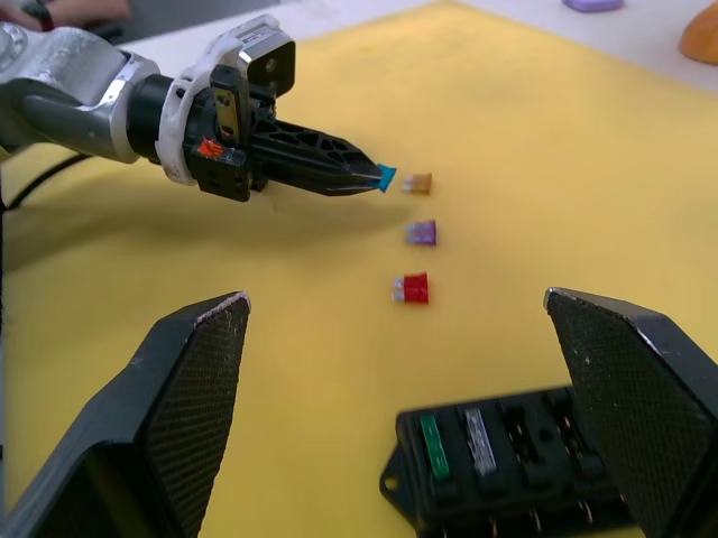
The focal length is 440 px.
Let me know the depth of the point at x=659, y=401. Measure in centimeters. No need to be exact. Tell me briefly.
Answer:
7 cm or so.
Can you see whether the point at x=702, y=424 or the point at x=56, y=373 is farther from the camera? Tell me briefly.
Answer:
The point at x=56, y=373 is the farther one.
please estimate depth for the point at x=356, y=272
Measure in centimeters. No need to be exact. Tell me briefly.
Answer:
The point at x=356, y=272 sits about 25 cm away.
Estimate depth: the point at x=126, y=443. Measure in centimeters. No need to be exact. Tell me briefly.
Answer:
Its depth is about 6 cm.
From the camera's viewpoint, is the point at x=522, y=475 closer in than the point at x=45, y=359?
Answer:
Yes.
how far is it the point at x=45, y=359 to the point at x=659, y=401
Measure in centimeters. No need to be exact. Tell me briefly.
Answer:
The distance is about 26 cm.
